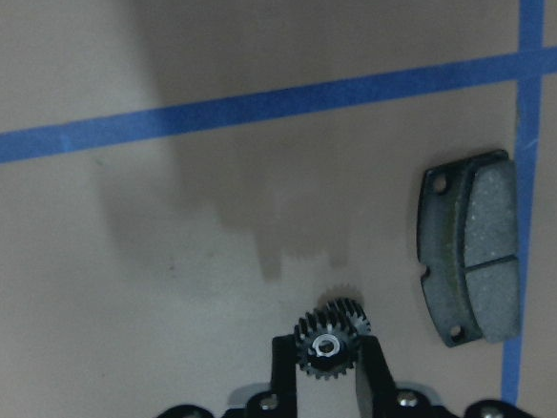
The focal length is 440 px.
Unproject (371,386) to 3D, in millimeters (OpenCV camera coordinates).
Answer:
(26, 50, 124)

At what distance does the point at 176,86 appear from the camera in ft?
0.49

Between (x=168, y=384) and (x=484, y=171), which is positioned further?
(x=168, y=384)

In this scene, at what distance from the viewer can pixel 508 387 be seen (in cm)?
22.6

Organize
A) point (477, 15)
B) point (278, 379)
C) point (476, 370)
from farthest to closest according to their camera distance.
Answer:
point (476, 370)
point (477, 15)
point (278, 379)

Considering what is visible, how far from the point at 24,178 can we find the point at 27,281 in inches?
1.57

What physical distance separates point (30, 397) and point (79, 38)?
145 millimetres

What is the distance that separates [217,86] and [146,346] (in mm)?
110

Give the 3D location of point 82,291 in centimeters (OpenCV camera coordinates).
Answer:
(-7.5, 3.2, 17.2)

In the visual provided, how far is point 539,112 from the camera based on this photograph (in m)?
0.17

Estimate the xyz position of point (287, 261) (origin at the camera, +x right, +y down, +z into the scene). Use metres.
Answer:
(0.004, 0.022, 0.180)

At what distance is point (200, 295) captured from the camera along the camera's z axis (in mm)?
180

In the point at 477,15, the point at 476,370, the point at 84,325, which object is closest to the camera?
the point at 477,15

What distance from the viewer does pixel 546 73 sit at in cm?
16.8

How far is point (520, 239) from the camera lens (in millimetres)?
193

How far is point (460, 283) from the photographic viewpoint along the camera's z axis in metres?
0.19

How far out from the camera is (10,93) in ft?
0.47

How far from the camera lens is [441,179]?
0.17 meters

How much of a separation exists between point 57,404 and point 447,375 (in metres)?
0.18

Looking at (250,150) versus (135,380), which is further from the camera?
(135,380)

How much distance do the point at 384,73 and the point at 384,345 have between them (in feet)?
0.40

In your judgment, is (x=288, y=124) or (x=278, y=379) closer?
(x=278, y=379)

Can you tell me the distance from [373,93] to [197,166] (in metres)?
0.07
